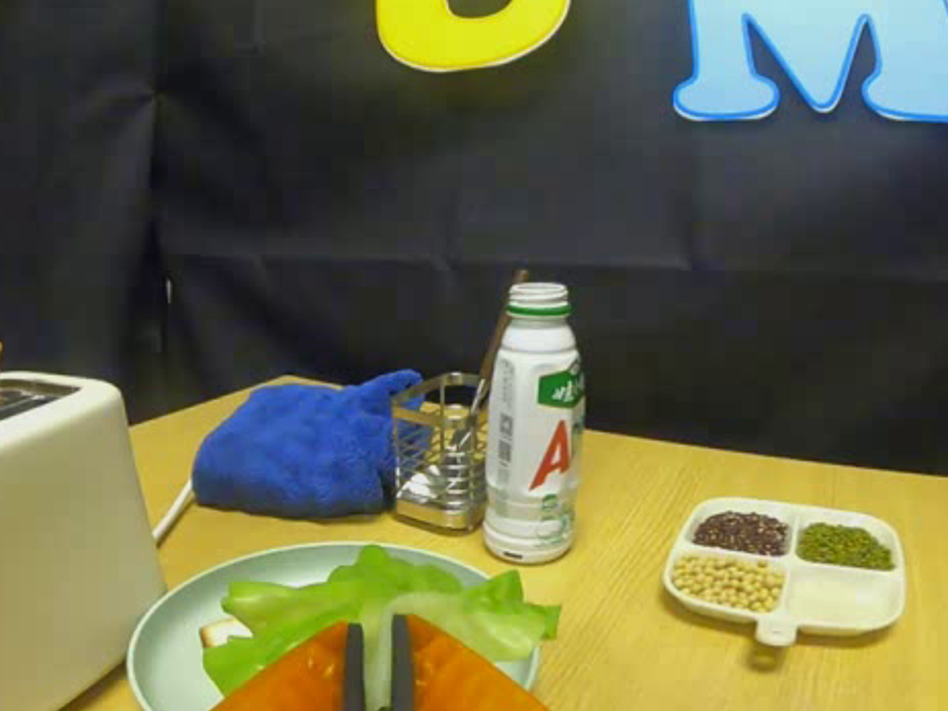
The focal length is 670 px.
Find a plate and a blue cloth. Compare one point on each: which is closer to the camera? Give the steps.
Plate: at (168, 681), depth ≈ 29.1 cm
Blue cloth: at (295, 455), depth ≈ 52.1 cm
Comparison: 29.1 < 52.1
Closer: plate
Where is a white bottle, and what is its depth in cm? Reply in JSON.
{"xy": [533, 441], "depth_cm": 42.6}
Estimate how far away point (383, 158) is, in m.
0.843
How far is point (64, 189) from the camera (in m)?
0.980
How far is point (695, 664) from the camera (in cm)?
28.9
